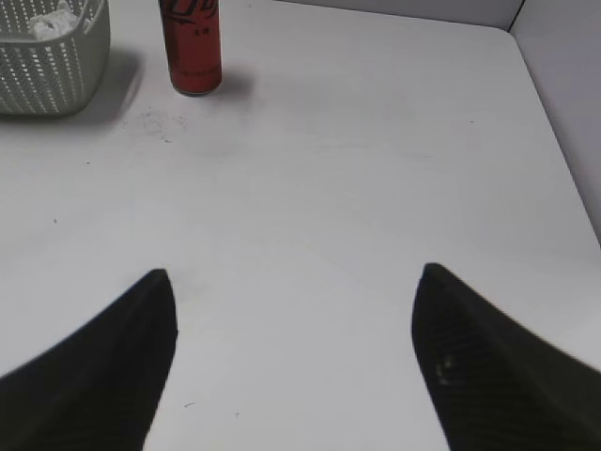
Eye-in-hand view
The camera sees the spot at column 3, row 319 at a depth of 32.4 cm.
The camera sees the spot at column 148, row 307 at a depth of 10.0 cm.
The camera sees the spot at column 369, row 226 at a depth of 40.8 cm.
The camera sees the spot at column 10, row 400 at a depth of 6.6 cm.
The camera sees the spot at column 256, row 161 at a depth of 44.5 cm.
The camera sees the spot at column 452, row 340 at a depth of 9.7 cm.
Relative to the camera, the spot at column 242, row 342 sits at a depth of 33.2 cm.
The segment joining the spot at column 3, row 319 and the spot at column 242, row 342 has a length of 16.7 cm.
